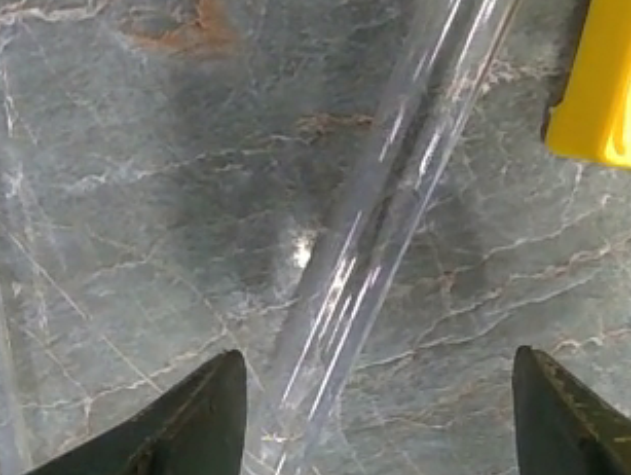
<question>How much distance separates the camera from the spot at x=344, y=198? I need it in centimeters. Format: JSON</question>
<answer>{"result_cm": 15.6}</answer>
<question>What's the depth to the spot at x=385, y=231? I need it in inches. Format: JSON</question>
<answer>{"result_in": 6.2}</answer>
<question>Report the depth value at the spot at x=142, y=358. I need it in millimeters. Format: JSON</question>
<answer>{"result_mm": 176}</answer>
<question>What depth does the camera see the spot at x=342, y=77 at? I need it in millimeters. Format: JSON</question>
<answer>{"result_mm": 145}</answer>
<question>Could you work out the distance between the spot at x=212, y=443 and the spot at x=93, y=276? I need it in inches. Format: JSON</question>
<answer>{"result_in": 2.4}</answer>
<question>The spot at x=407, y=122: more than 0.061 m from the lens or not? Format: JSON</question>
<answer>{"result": true}</answer>
